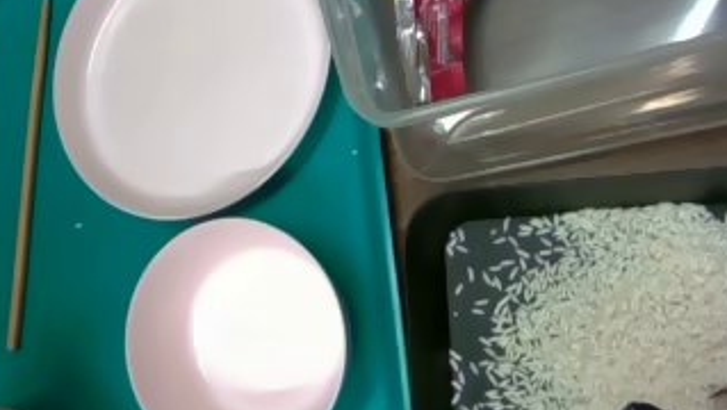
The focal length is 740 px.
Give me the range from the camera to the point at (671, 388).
Approx. 34.0 centimeters.
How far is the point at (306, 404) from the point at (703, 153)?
Approx. 21.7 centimeters.
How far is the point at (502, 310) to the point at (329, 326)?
Approx. 8.4 centimeters.
